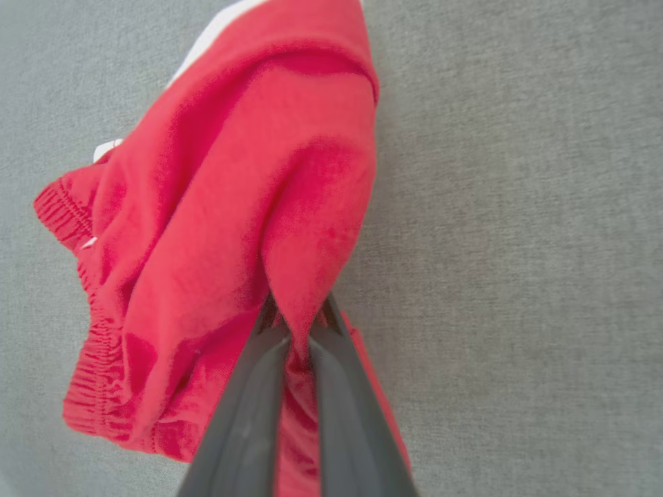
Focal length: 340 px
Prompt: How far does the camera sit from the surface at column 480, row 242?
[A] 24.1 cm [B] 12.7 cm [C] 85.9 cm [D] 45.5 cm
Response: B

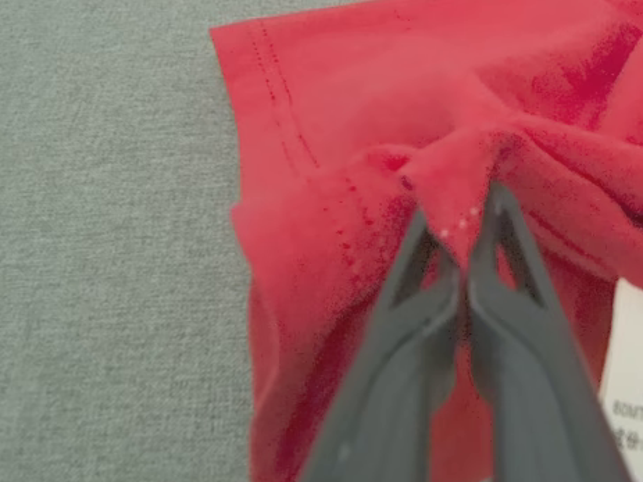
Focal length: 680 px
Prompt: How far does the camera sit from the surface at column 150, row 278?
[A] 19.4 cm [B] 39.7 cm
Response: A

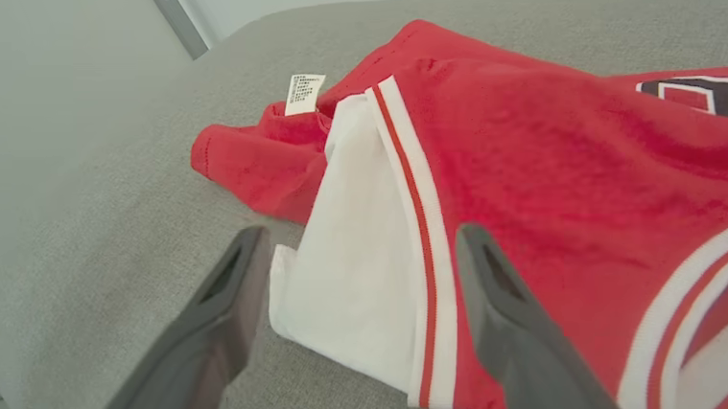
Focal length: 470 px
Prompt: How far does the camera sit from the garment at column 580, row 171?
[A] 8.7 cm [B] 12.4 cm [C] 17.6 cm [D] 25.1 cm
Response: C

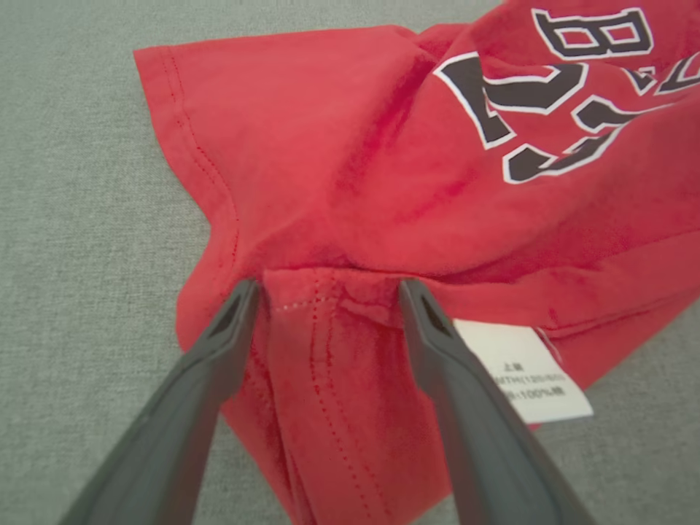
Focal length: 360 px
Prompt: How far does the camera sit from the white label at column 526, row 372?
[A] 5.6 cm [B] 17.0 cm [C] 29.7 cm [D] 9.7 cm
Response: D

